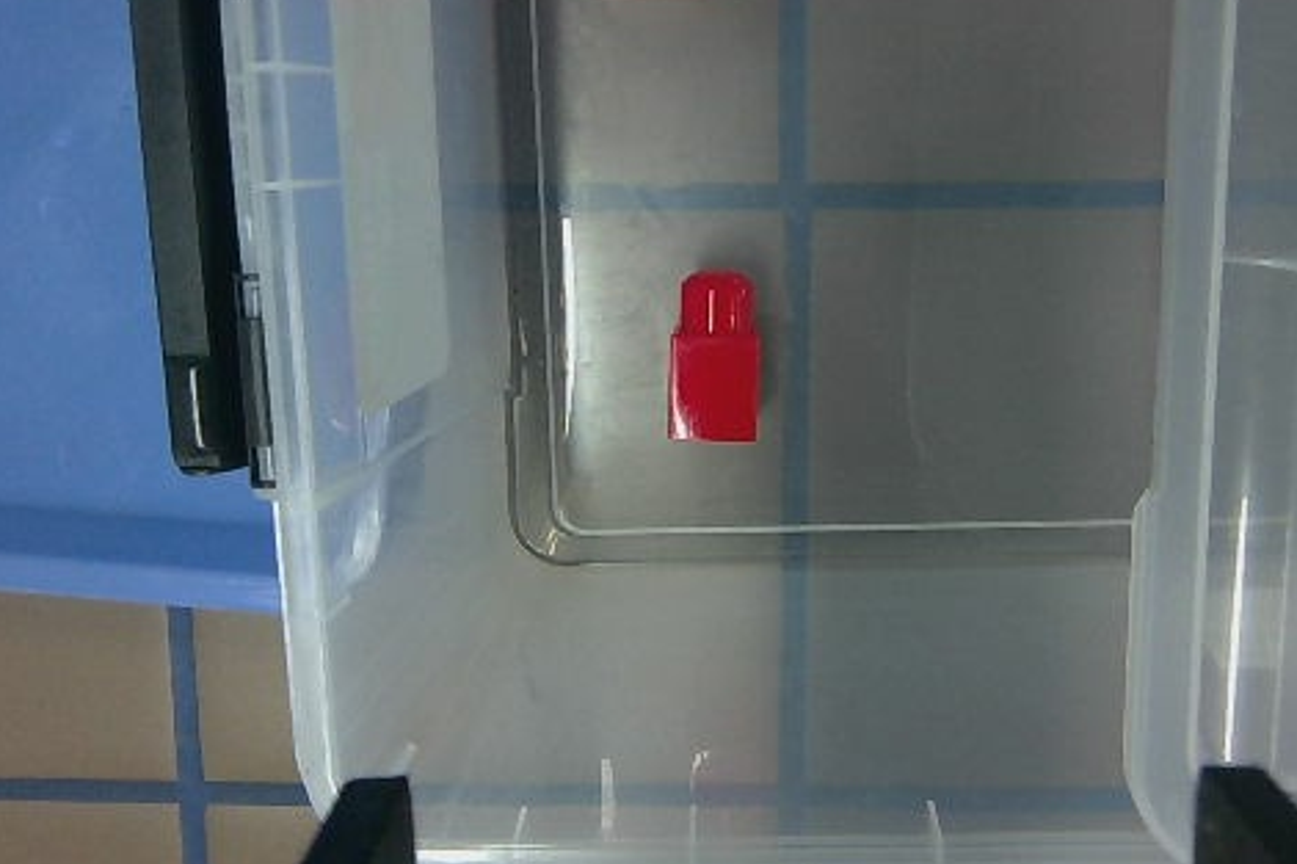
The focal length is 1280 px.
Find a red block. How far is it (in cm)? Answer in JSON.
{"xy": [718, 354], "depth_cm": 44.0}
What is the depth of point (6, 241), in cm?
48.0
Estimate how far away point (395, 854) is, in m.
0.139
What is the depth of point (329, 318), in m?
0.322
